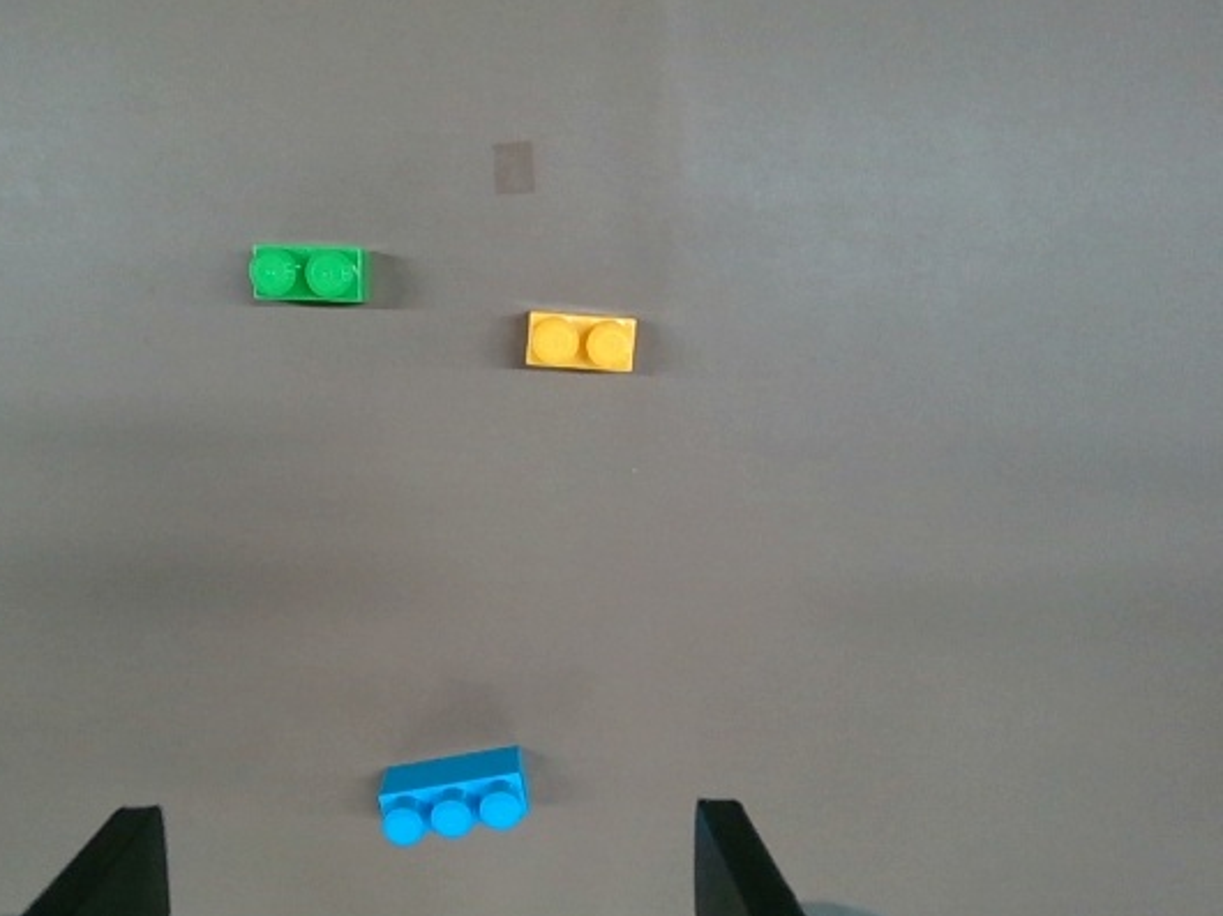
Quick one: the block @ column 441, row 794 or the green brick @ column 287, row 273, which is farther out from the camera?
the block
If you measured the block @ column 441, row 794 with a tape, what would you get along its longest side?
9.7 centimeters
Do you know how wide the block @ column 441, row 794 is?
5.4 centimeters
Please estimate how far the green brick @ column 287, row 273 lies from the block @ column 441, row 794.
34.3 centimeters
